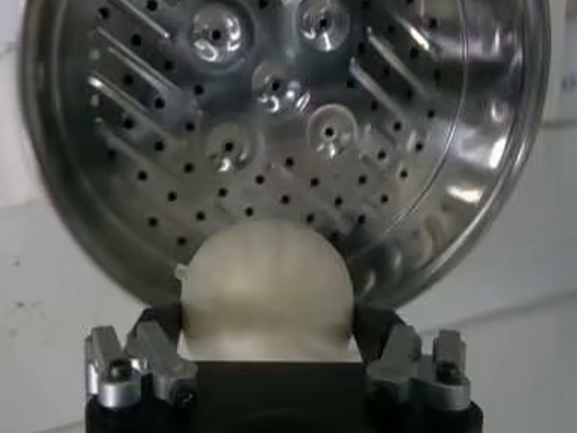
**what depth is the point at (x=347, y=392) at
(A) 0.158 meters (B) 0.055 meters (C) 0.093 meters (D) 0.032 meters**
A

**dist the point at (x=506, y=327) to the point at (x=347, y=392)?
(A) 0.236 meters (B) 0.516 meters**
B

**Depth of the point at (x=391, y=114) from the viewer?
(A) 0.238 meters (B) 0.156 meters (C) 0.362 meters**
C

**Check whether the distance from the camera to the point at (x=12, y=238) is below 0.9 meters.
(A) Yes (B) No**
A

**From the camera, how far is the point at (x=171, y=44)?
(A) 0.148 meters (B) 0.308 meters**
B

